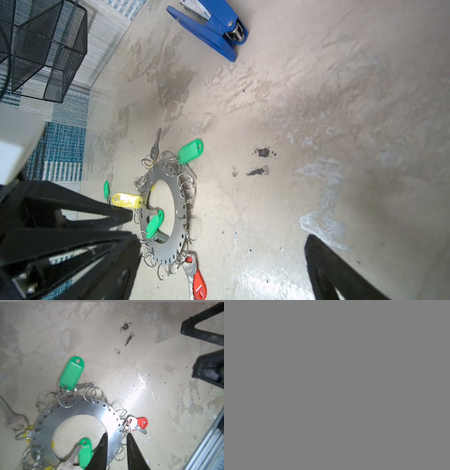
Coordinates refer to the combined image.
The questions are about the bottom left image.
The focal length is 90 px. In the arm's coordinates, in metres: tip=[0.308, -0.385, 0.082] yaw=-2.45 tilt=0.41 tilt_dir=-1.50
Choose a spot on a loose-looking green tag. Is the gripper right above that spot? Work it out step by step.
Loose-looking green tag: pixel (72, 373)
Where the gripper would land: (106, 410)
Offset right in the picture ≈ -0.048 m
Offset up in the picture ≈ 0.058 m
Picture right, in the arm's axes = (cos(yaw), sin(yaw)) = (cos(-2.45), sin(-2.45)) = (-0.770, -0.638)
Picture up, in the arm's axes = (-sin(yaw), cos(yaw)) = (0.638, -0.770)
Move = offset right × picture right + offset up × picture up = -0.048 × (-0.770, -0.638) + 0.058 × (0.638, -0.770) = (0.074, -0.014) m
New position = tip + move = (0.308, -0.385) + (0.074, -0.014) = (0.382, -0.399) m
Length of the move = √(0.074² + (-0.014)²) = 0.075 m
Lined up (within 0.02 m)? 0.075 ≥ 0.02, so no
